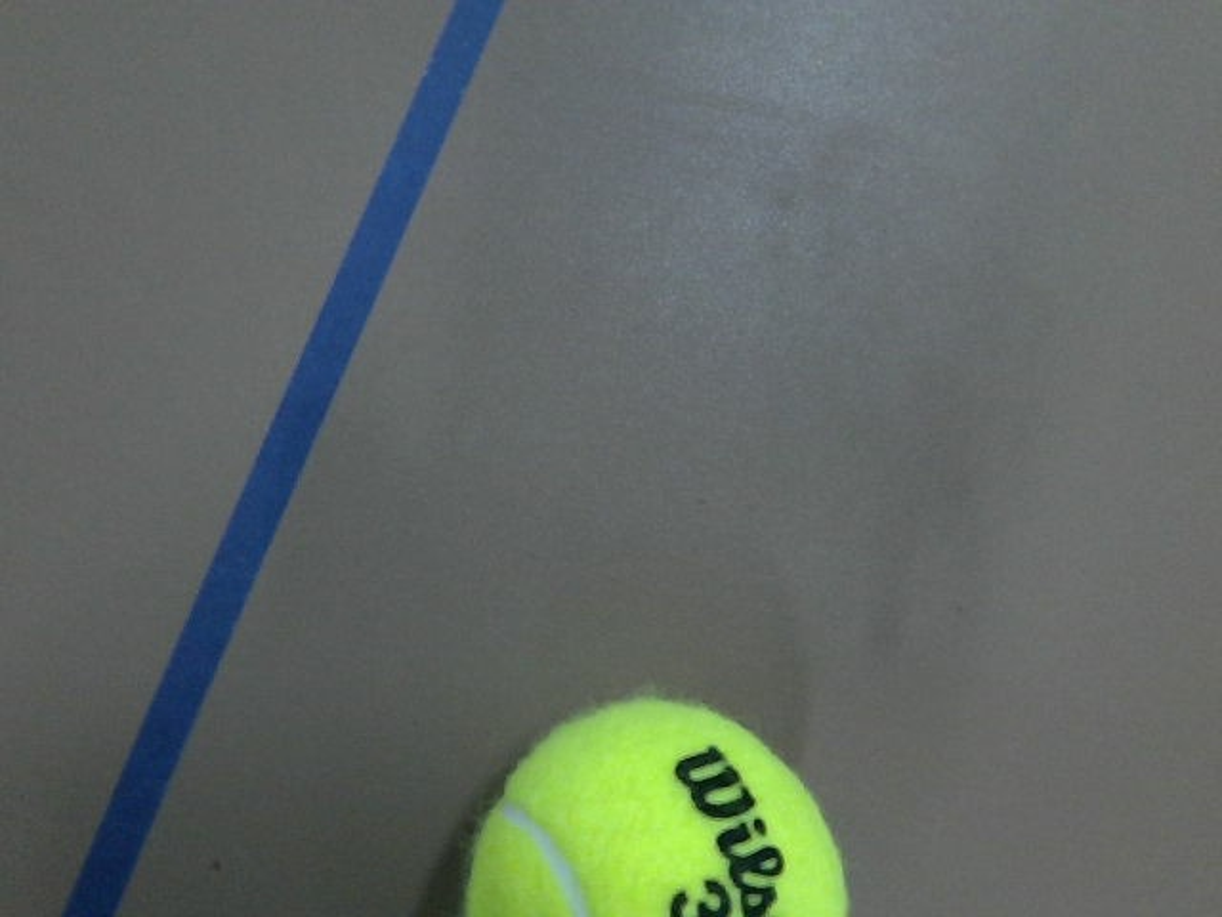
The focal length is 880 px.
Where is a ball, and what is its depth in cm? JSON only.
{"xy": [652, 810], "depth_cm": 14.2}
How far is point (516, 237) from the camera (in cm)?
19.9
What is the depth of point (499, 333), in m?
0.198
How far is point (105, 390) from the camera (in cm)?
19.1
